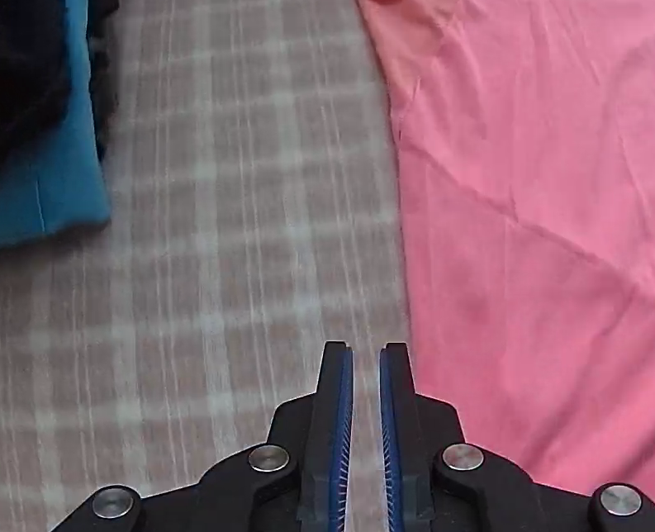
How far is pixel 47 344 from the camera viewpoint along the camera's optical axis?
271 mm

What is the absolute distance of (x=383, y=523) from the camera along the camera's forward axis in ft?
0.827

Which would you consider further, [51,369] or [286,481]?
[51,369]

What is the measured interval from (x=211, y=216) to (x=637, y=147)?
29.8cm

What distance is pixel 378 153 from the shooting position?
30.8 cm

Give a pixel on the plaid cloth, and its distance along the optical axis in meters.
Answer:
[211, 201], 0.297 meters

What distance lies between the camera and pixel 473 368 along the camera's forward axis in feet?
0.894

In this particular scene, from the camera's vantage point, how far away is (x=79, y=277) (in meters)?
0.283

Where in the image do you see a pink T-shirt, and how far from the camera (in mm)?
(583, 160), 309 mm

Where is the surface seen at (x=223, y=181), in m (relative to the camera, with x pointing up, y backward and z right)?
(0.050, -0.301, -0.063)

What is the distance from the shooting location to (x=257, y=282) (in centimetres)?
28.5

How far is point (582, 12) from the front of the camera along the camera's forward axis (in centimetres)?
34.6

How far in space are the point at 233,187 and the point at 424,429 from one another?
234 mm

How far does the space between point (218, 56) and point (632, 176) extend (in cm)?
30.3

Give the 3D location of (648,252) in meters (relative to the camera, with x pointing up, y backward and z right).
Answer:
(0.005, -0.292, 0.214)

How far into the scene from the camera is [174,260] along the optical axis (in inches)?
11.32

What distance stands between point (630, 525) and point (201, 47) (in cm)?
35.6

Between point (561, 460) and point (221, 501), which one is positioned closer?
point (221, 501)
